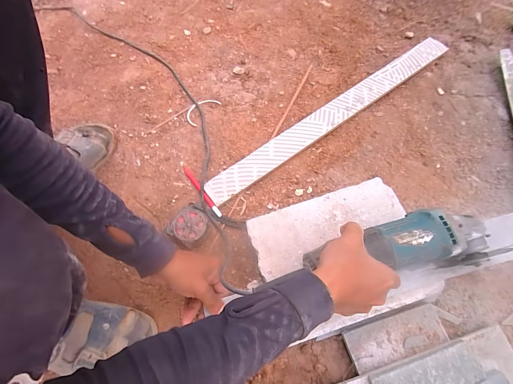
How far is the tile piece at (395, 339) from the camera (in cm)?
43.2
